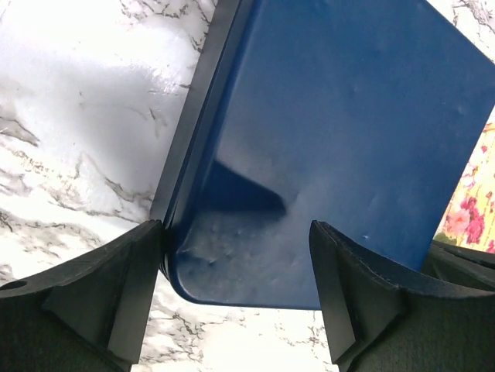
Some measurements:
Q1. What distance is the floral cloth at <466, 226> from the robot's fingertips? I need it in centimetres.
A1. 30.2 cm

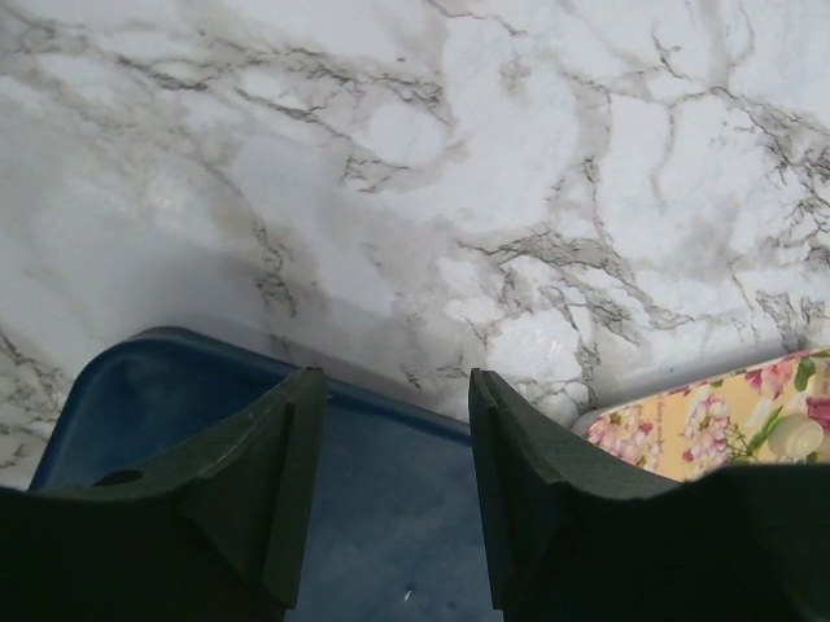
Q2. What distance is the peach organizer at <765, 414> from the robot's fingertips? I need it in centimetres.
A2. 30.0 cm

